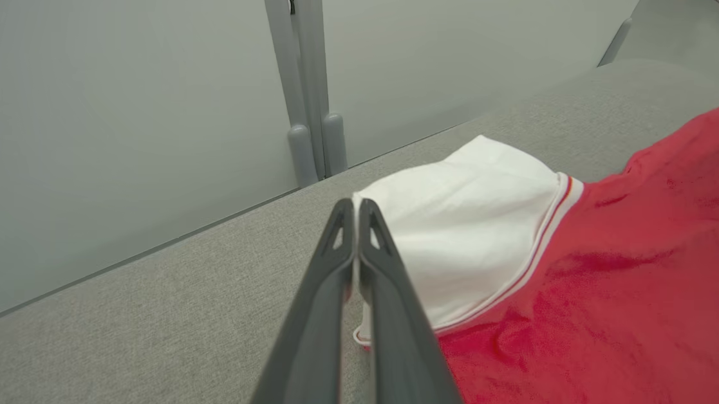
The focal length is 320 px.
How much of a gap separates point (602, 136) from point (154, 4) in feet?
1.705

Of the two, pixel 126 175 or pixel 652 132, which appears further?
pixel 126 175

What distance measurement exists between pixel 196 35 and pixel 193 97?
86 mm

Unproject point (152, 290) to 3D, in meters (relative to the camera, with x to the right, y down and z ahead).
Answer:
(-0.162, 0.070, 0.238)

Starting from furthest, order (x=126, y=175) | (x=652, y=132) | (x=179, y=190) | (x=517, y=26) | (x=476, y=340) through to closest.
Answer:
(x=517, y=26) → (x=179, y=190) → (x=126, y=175) → (x=652, y=132) → (x=476, y=340)

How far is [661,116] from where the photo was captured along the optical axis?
37.5 cm

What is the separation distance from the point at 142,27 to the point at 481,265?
42.8 cm

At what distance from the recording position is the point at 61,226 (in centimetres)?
44.6

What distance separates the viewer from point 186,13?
0.350 meters

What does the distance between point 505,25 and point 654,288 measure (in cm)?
61.1

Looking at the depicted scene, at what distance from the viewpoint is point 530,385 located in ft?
0.609

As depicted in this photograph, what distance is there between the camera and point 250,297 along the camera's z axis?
0.752 ft

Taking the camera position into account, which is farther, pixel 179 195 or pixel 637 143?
pixel 179 195

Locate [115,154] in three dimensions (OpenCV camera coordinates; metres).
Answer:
(-0.344, -0.067, 0.418)

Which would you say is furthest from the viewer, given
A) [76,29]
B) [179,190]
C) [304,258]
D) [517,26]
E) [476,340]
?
[517,26]

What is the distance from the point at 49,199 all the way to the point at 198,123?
234 mm

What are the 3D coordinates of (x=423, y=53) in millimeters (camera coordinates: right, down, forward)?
(120, -280, 585)

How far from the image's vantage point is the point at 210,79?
418 mm

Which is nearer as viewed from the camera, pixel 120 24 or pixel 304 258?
pixel 304 258

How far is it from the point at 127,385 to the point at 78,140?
351 millimetres

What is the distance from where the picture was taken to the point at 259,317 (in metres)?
0.219

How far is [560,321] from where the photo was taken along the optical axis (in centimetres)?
21.1

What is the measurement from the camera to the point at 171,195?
511mm
